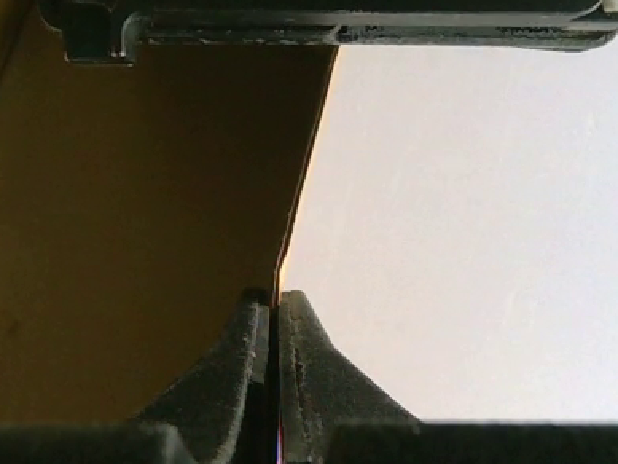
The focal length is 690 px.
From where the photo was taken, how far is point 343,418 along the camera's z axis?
0.078 meters

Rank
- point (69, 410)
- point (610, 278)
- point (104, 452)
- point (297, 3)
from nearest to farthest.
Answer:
point (104, 452)
point (297, 3)
point (69, 410)
point (610, 278)

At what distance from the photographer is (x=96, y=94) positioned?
0.586ft

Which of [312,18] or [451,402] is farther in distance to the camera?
[451,402]

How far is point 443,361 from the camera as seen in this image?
676 millimetres

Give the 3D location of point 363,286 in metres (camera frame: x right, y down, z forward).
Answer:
(0.052, 0.052, 0.675)

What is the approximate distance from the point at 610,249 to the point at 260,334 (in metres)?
0.601

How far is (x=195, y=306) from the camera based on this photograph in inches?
6.67

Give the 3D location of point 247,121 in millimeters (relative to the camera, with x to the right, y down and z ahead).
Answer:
(-16, -29, 179)

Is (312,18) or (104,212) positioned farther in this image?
(104,212)

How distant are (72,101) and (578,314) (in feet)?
1.905

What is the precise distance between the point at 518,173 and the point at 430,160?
0.081 m

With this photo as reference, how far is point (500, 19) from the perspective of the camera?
3.99 inches

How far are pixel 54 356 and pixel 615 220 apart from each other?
0.584m

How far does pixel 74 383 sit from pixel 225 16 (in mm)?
104

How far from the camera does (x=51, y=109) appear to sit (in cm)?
17.7

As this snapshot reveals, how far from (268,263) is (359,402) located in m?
0.090

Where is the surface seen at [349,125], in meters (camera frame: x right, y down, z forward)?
(0.037, -0.101, 0.655)

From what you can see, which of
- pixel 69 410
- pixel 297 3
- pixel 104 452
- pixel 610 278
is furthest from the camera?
pixel 610 278

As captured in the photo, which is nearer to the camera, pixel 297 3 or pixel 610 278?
pixel 297 3

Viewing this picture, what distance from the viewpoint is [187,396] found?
0.086m

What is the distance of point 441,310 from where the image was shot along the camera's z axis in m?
0.671

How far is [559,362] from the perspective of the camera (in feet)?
2.173
